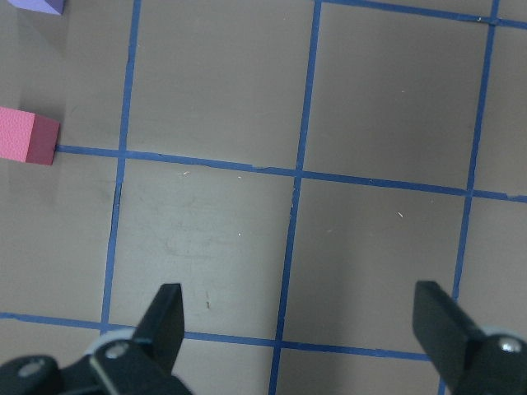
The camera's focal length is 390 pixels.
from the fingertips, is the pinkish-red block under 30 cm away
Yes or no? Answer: No
